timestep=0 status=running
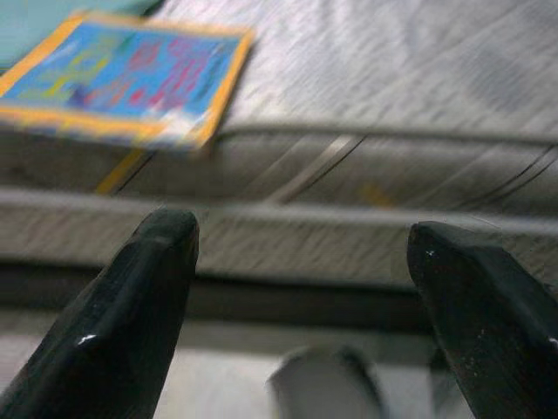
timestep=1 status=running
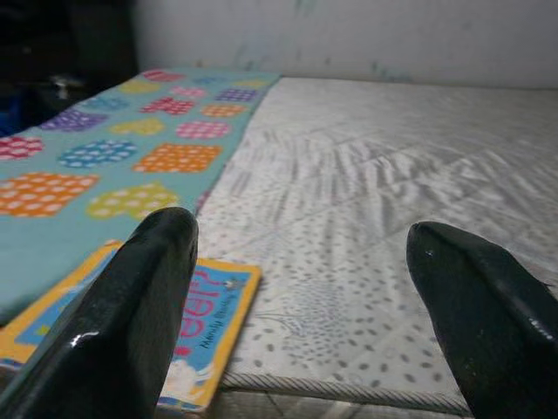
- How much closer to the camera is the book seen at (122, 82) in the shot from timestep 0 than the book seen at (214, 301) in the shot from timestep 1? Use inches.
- 2.2 in
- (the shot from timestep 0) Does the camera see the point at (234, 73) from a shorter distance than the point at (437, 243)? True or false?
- False
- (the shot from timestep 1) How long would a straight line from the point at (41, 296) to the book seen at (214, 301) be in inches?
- 6.4 in
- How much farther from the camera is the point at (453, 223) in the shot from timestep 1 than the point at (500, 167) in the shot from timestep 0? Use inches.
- 8.6 in
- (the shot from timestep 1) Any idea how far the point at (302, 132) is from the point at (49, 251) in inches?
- 21.9 in
